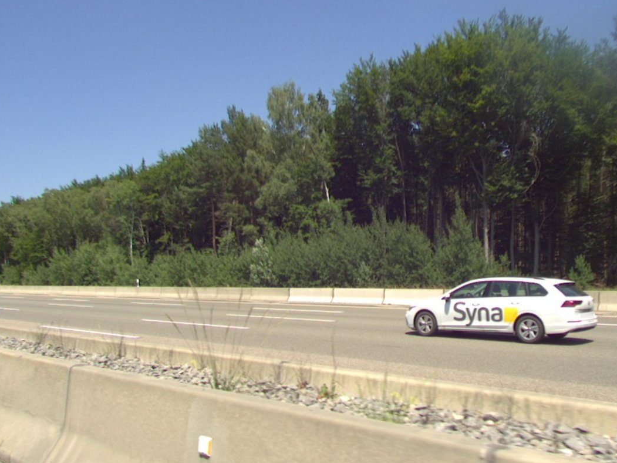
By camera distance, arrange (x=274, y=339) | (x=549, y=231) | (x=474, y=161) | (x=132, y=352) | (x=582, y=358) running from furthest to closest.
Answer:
(x=549, y=231) → (x=474, y=161) → (x=274, y=339) → (x=132, y=352) → (x=582, y=358)

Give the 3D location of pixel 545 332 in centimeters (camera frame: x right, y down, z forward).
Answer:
(509, 209, 1221)

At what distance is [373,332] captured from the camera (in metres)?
16.1

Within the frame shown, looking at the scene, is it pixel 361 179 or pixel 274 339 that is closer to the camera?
pixel 274 339

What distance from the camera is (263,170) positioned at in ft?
223

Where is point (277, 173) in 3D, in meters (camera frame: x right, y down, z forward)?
(-3.40, -6.29, 65.94)

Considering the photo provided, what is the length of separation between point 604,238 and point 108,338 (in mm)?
53035

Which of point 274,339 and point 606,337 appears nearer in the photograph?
point 606,337

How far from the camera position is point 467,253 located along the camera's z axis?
151 ft

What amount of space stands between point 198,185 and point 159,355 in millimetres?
64424

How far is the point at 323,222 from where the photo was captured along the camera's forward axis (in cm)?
6424

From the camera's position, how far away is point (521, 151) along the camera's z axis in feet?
196

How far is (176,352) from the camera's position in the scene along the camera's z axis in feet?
39.6

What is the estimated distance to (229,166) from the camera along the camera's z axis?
226 feet

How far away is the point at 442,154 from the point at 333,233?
14.3 m

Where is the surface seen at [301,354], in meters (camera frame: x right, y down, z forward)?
(-0.13, 2.35, 11.42)

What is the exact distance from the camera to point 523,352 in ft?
36.9

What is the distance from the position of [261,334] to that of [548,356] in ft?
25.5

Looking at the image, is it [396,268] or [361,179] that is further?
[361,179]

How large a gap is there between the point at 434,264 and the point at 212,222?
112 ft

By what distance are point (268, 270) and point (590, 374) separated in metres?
51.8

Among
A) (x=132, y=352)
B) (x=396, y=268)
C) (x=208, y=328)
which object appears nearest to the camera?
(x=132, y=352)

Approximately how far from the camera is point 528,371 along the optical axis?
8925 millimetres
